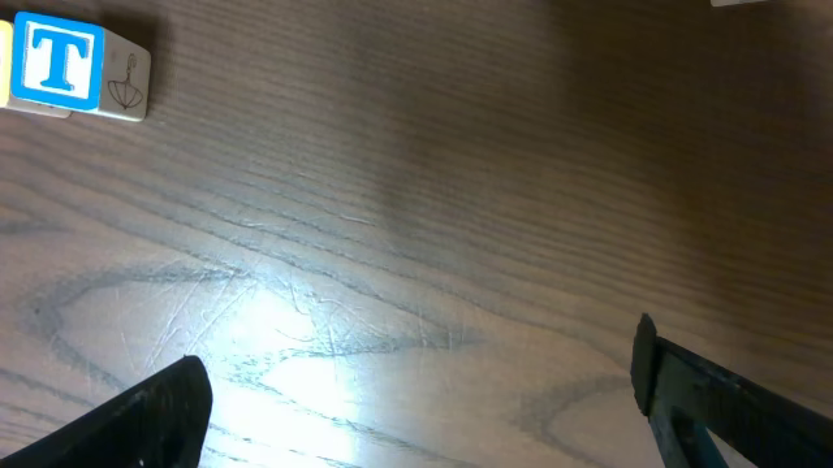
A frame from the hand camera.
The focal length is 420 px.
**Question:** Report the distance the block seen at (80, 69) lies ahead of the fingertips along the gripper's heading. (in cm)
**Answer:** 8.6 cm.

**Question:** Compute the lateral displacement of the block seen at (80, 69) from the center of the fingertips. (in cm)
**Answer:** Left 11.8 cm.

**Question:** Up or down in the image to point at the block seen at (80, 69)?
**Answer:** Up.

